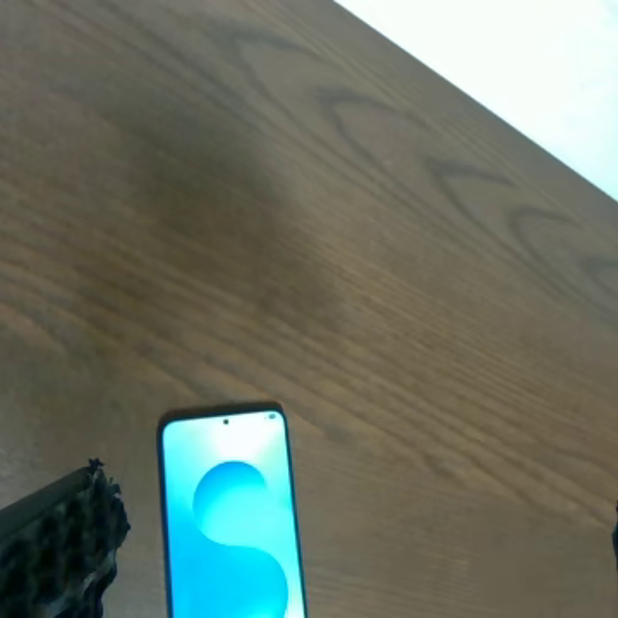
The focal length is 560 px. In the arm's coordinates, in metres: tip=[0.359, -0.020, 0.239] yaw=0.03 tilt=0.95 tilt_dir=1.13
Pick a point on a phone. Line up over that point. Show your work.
Phone: pixel (224, 445)
Where the gripper would land: (120, 508)
Error right in the image ~ 0.050 m
Error up in the image ~ 0.036 m
Image right, in the arm's axes = (cos(yaw), sin(yaw)) = (cos(0.03), sin(0.03)) = (1.000, 0.030)
Image up, in the arm's axes = (-sin(yaw), cos(yaw)) = (-0.030, 1.000)
Move = error right * image right + error up * image up = 0.050 * (1.000, 0.030) + 0.036 * (-0.030, 1.000) = (0.049, 0.037) m
New position = tip + move = (0.359, -0.020) + (0.049, 0.037) = (0.408, 0.017) m
Distance to move = sqrt(0.049**2 + 0.037**2) = 0.061 m
Lined up before moving (within 0.02 m)? 0.061 >= 0.02, so no
